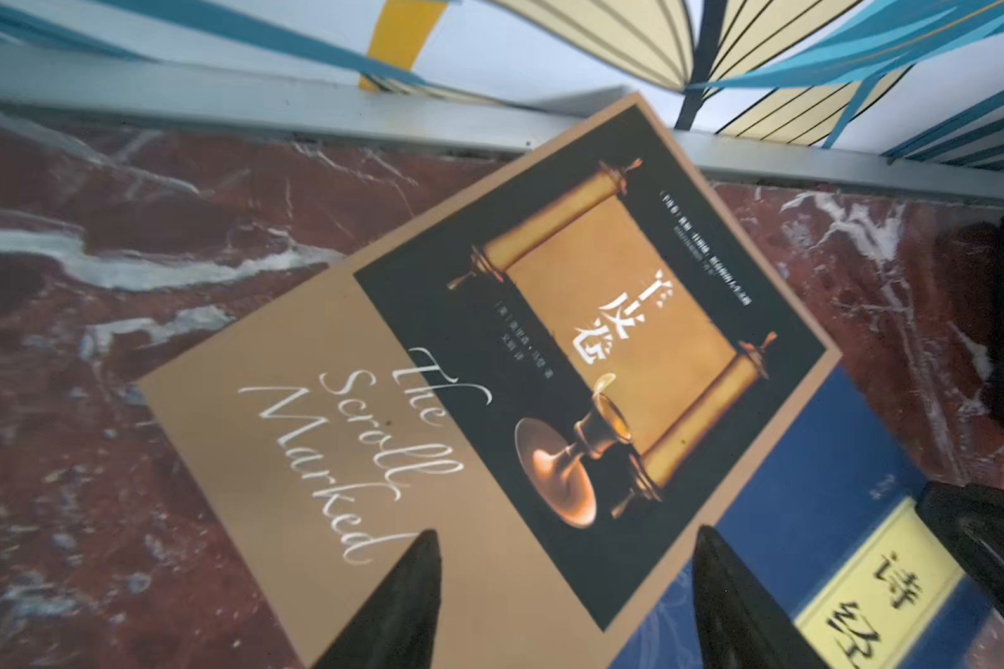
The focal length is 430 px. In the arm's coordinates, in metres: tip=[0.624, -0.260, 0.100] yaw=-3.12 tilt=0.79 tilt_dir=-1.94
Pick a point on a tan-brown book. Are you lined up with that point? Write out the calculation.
Tan-brown book: pixel (486, 386)
Where the gripper would land if it went straight down: (515, 506)
Gap right in the image: about -0.010 m
Gap up in the image: about 0.036 m
Image right, in the arm's axes = (cos(yaw), sin(yaw)) = (cos(-3.12), sin(-3.12)) = (-1.000, -0.022)
Image up, in the arm's axes = (-sin(yaw), cos(yaw)) = (0.022, -1.000)
Move = gap right * image right + gap up * image up = -0.010 * (-1.000, -0.022) + 0.036 * (0.022, -1.000) = (0.011, -0.036) m
New position = tip + move = (0.624, -0.260) + (0.011, -0.036) = (0.635, -0.296) m
Distance to move = sqrt(0.011^2 + (-0.036)^2) = 0.038 m
Lined up (within 0.02 m)? 0.038 >= 0.02, so no
